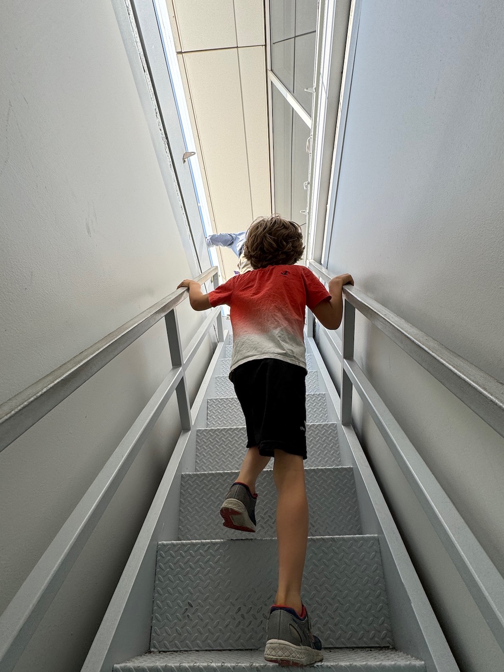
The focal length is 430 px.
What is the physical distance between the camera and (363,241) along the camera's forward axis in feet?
6.80

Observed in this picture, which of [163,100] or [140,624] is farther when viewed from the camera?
[163,100]

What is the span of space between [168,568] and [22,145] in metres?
1.31

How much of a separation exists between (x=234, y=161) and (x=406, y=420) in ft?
15.7

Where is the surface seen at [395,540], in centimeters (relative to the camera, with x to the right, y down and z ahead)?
(44, 63, 126)

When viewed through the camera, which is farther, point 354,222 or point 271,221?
point 354,222

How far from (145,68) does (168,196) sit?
68 cm

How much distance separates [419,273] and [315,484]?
947mm

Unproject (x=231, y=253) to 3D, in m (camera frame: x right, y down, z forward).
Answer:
(-0.37, -1.50, 8.02)

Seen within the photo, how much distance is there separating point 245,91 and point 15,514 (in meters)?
4.61

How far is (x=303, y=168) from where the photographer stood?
16.0ft

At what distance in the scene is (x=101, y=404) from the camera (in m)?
1.36

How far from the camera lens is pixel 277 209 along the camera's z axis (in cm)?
634

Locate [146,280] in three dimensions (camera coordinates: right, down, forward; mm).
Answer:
(-502, -261, 2071)

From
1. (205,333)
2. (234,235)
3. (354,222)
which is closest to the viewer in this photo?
(354,222)

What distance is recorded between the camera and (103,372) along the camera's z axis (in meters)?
1.41

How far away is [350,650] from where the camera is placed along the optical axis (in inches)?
46.2

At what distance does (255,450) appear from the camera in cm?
149

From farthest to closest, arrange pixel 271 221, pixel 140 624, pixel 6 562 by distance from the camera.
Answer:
1. pixel 271 221
2. pixel 140 624
3. pixel 6 562

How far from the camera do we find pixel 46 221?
3.87 feet

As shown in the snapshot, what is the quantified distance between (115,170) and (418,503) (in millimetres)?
1674

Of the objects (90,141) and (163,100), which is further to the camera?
(163,100)

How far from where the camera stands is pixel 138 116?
228cm
